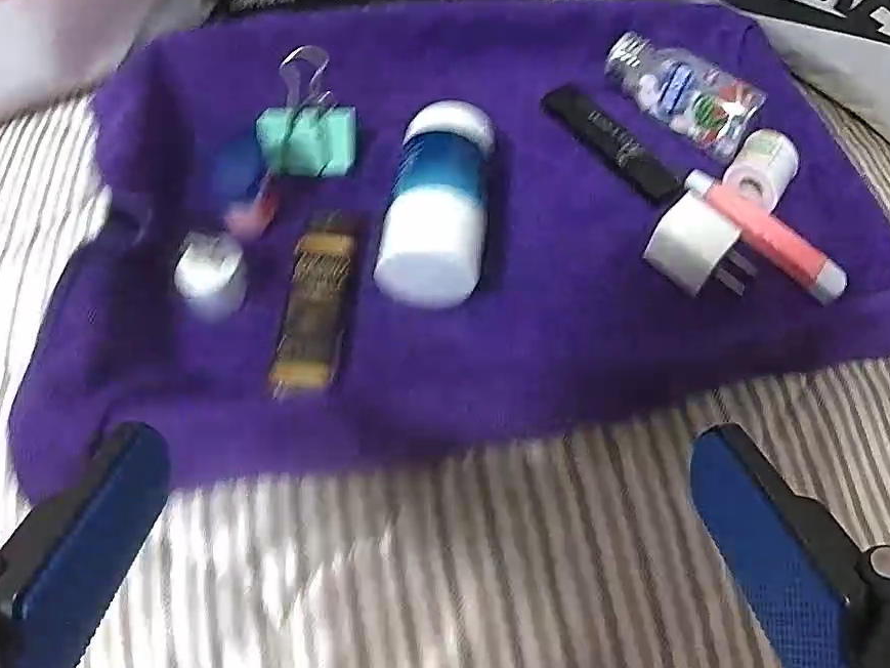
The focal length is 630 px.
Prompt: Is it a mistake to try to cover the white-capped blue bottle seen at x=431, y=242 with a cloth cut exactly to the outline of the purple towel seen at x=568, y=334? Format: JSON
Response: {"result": "no"}

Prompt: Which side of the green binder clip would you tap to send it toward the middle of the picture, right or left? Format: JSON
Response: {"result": "left"}

